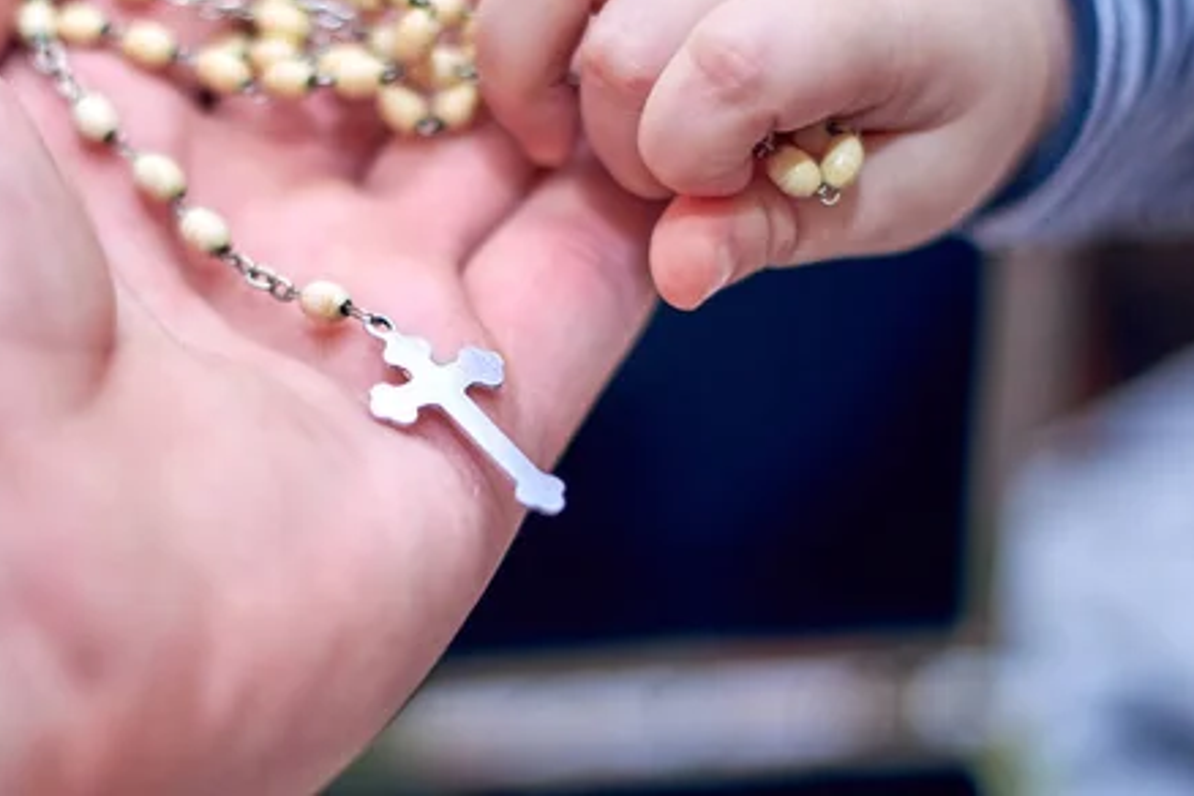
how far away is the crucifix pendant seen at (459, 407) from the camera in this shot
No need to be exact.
26cm
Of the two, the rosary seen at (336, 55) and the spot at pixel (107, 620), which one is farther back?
the rosary seen at (336, 55)
